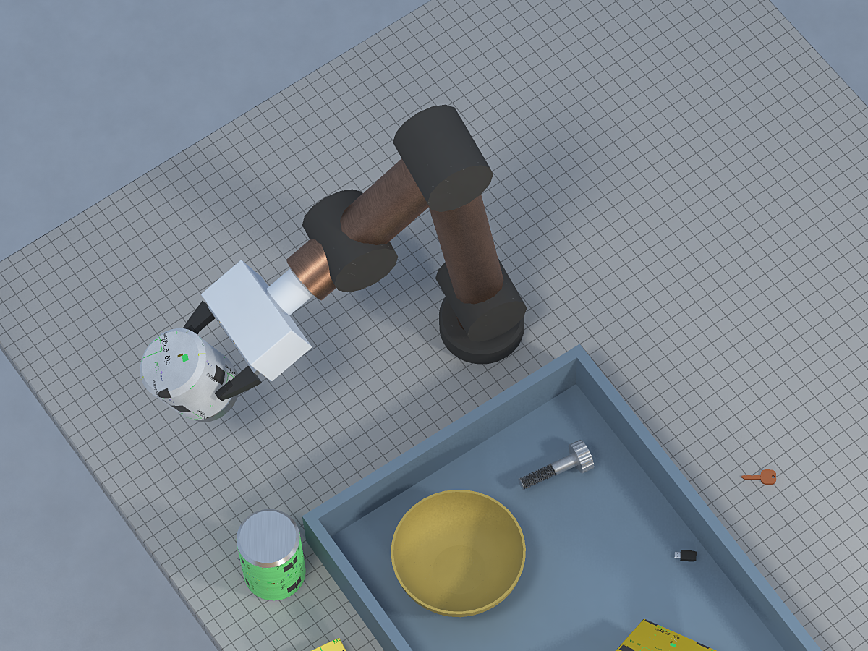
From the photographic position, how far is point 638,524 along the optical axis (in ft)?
11.537

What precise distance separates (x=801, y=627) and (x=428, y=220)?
731 millimetres

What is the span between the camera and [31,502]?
428.7 cm

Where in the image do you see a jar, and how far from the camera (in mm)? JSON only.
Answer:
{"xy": [187, 375], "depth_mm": 3333}

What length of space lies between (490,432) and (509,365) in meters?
0.104

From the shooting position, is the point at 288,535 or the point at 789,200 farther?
the point at 789,200

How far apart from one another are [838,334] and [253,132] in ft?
2.605

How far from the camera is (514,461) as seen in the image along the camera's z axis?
11.677ft

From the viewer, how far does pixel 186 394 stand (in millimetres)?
3338

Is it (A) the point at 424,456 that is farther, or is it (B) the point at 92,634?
(B) the point at 92,634

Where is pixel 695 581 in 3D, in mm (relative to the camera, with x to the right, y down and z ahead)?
(310, 304, 3480)

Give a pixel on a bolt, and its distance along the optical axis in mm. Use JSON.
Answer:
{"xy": [561, 465], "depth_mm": 3526}

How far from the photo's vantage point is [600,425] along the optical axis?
3578 mm

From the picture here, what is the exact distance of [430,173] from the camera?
3.203 m

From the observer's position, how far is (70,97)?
4606 millimetres

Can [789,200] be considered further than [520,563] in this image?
Yes

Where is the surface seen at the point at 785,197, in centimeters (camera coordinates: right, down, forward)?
(44.7, -16.3, 372.2)

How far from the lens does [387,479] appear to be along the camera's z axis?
3484 mm

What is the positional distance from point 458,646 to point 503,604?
0.243ft
